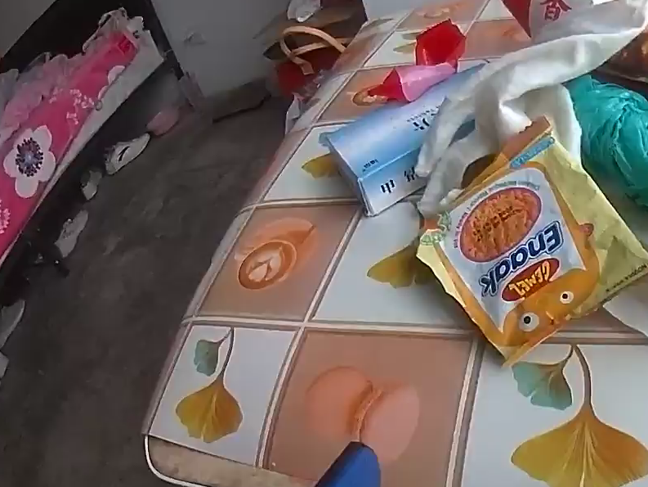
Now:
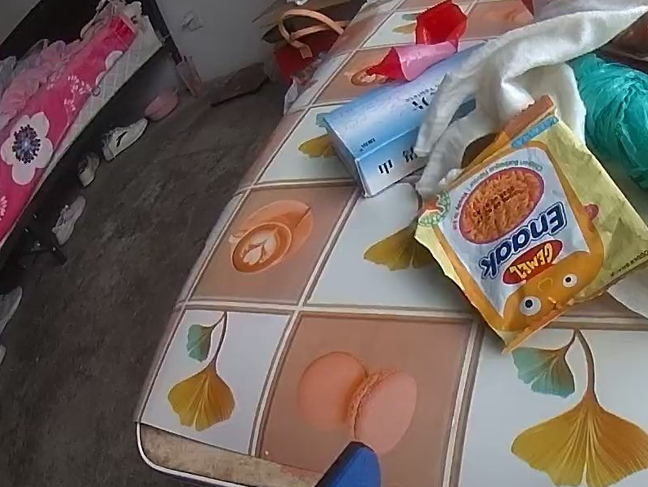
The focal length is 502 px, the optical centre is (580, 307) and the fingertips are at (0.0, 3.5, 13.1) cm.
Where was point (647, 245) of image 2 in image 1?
[641, 262]
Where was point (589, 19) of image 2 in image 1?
[584, 41]
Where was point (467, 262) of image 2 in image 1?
[467, 280]
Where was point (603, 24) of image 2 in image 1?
[597, 47]
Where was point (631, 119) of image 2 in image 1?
[625, 138]
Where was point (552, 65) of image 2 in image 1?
[549, 87]
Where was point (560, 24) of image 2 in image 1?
[556, 47]
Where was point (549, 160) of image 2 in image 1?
[546, 181]
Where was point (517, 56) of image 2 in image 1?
[514, 78]
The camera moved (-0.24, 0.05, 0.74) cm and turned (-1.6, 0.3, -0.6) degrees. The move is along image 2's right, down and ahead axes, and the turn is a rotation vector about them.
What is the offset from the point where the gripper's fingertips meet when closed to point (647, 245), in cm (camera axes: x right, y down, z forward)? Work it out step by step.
In image 1: (641, 262)
Lens distortion: small
Corrected for the turn = (641, 262) rotated by (1.6, -0.3, 0.6) degrees = (639, 248)
Disparity in x = 639 - 647 = -8 px, too small to triangulate
Depth by eye ≈ 19.7 cm
Right of the camera = (x - centre x) · depth / focal length = (647 - 580) · 19.7 / 502 = 2.6 cm
Down from the camera = (y - centre y) · depth / focal length = (245 - 307) · 19.7 / 502 = -2.4 cm
Offset = (right, down, depth) - fingertips = (2.6, -2.4, 19.7) - (0.0, 3.5, 13.1) = (2.6, -5.9, 6.6) cm
Would the fingertips close on that exact spot? no
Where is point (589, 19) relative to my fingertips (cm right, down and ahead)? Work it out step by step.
In image 1: (584, 41)
Lens distortion: too large to triangulate
Depth by eye ≈ 21.1 cm
Right of the camera ≈ 0.4 cm
Down from the camera ≈ -13.7 cm
Offset = (right, down, depth) - fingertips = (0.4, -13.7, 21.1) - (0.0, 3.5, 13.1) = (0.4, -17.2, 8.0) cm
Would the fingertips close on that exact spot? no
